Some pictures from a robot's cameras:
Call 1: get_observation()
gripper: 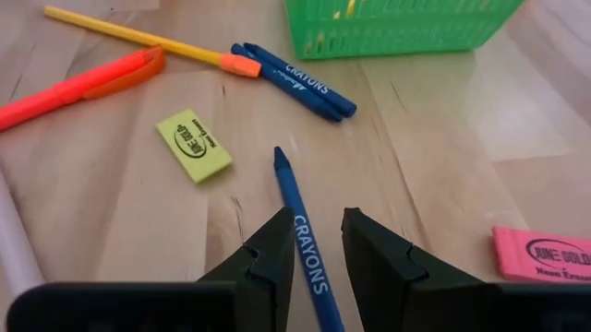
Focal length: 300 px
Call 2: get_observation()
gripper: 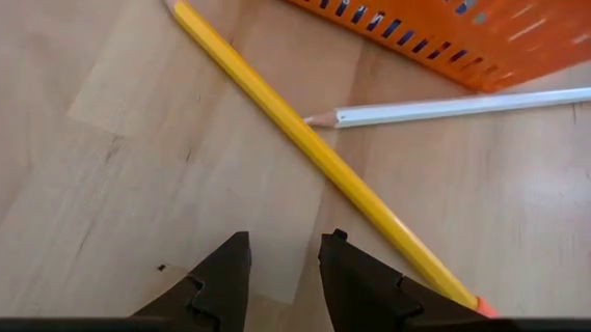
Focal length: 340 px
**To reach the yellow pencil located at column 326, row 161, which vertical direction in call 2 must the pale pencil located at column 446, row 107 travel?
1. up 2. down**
2. down

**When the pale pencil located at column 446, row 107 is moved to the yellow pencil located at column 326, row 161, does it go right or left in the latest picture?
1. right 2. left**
2. left

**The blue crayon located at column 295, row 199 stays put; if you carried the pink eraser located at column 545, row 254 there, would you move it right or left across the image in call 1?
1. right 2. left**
2. left

